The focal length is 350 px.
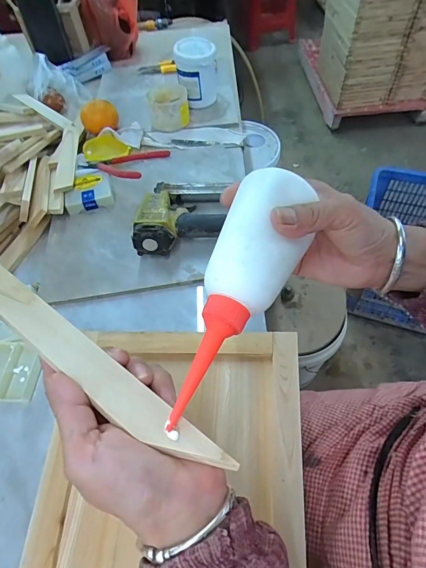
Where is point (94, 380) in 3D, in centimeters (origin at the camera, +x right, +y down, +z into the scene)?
(-7.2, 5.9, 21.1)

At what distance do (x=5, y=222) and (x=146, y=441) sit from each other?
0.48m

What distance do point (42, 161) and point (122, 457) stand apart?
56.7 centimetres

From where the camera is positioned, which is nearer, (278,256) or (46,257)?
(278,256)

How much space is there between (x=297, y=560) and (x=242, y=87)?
6.619 feet

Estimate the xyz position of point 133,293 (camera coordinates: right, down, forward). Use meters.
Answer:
(-0.106, 0.013, 0.464)

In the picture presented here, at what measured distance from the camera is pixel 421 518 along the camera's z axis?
19.2cm

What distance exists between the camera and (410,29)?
1423 mm

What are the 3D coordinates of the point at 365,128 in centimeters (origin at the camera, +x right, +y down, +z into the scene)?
(75.3, -76.4, 172.2)

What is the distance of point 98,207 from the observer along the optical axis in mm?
560

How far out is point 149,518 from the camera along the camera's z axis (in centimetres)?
17.1

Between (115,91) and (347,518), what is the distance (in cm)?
84.6

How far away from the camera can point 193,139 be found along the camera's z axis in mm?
661

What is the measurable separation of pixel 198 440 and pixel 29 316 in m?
0.14

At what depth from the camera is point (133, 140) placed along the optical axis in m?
0.65

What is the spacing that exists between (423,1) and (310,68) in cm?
70.3

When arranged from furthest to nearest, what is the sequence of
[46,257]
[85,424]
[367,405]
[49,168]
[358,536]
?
[49,168] > [46,257] > [367,405] > [358,536] > [85,424]

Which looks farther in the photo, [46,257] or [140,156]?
[140,156]

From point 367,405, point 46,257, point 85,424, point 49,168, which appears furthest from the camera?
point 49,168

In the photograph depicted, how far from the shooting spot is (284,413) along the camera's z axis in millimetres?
346

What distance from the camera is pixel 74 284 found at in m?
0.47

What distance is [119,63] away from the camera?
87.8cm

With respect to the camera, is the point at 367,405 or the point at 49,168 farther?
the point at 49,168
